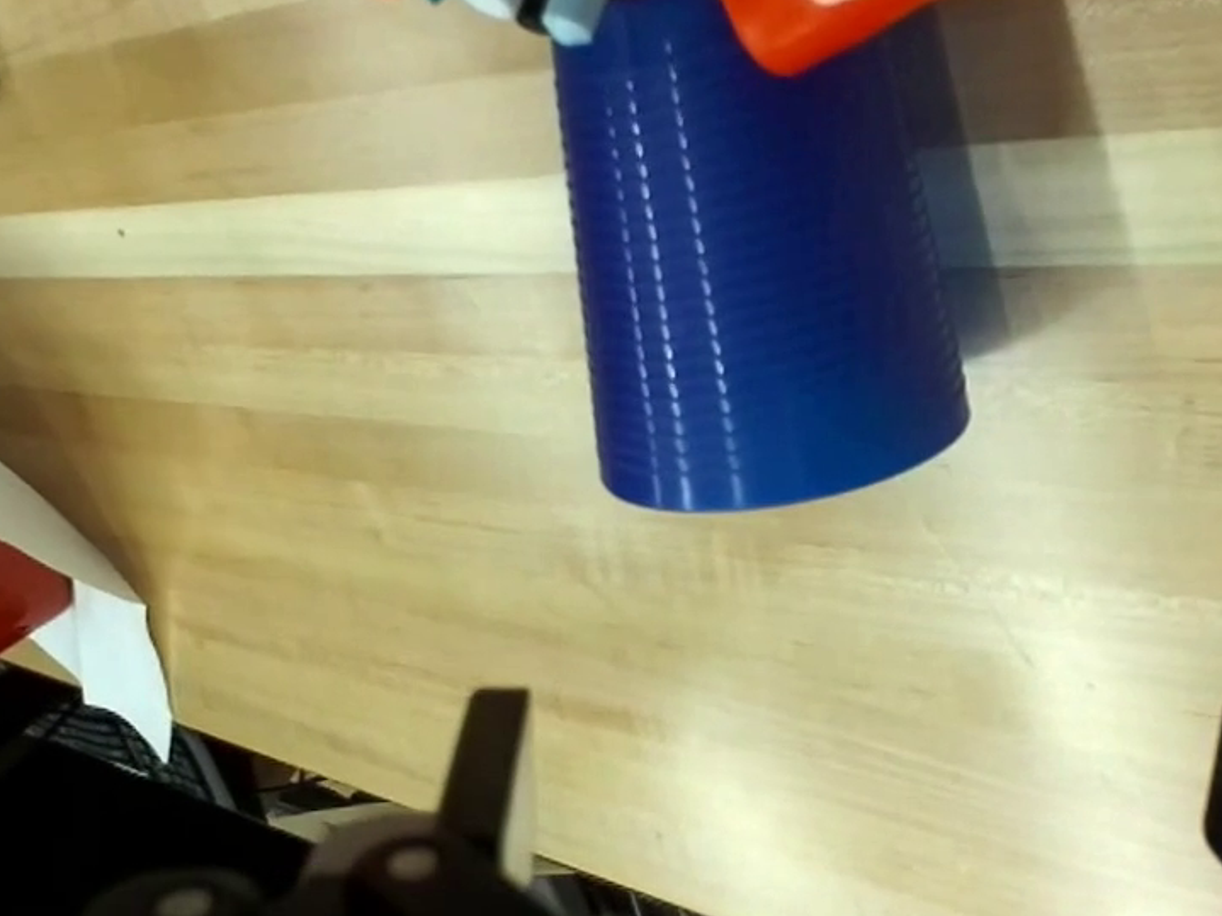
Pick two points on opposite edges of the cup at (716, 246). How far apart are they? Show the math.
Physical size ≈ 6.9 cm
Edge pixels: (576, 260), (928, 226)
Apparent size = √((928 − 576)² + (260 − 226)²) = 354 px
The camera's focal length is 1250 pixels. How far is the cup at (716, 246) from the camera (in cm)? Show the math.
Depth = focal length × physical size / apparent size = 1250 × 6.9 / 354 = 24.4 cm
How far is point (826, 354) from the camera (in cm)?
23.2
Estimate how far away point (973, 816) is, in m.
0.369
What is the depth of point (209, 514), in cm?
53.4
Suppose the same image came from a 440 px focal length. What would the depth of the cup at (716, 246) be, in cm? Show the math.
Depth = focal length × physical size / apparent size = 440 × 6.9 / 354 = 8.6 cm
